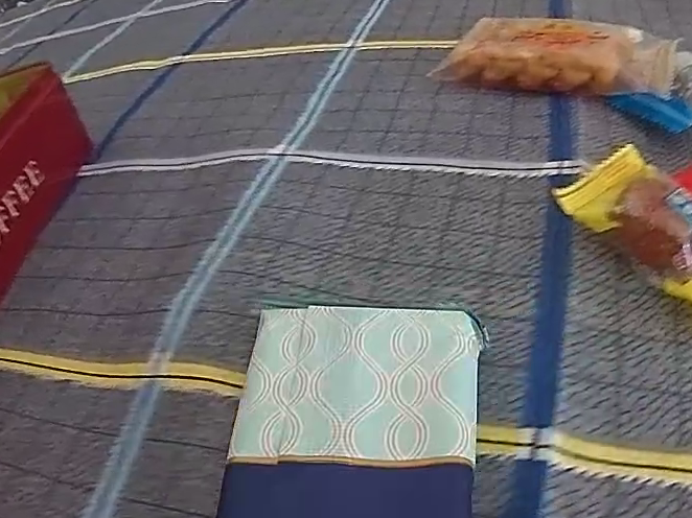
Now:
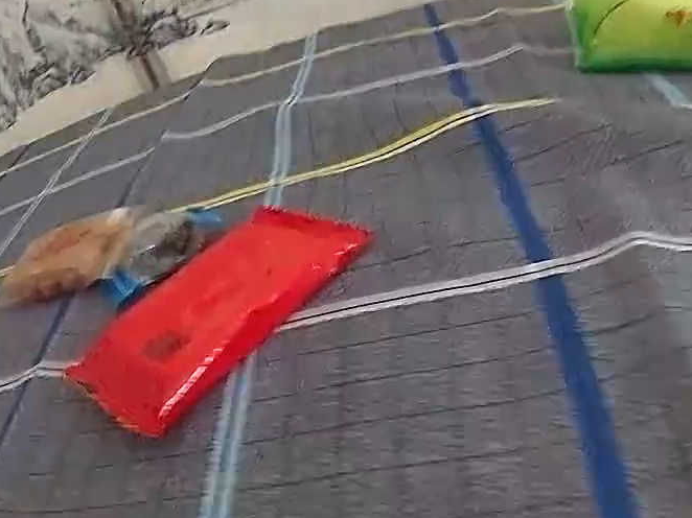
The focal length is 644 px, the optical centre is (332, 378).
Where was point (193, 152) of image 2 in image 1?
[623, 2]
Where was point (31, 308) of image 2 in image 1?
[489, 93]
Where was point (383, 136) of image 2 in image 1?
out of view
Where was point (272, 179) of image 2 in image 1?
out of view
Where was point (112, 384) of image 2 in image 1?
out of view
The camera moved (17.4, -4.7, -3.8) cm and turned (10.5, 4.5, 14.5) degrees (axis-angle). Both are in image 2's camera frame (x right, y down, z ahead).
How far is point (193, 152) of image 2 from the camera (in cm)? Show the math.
Same point in image 1: (623, 2)
Lens distortion: too large to triangulate
Depth by eye: about 37.4 cm
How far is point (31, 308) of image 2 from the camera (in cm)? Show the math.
Same point in image 1: (489, 93)
Lens distortion: too large to triangulate
Depth by eye: about 30.3 cm
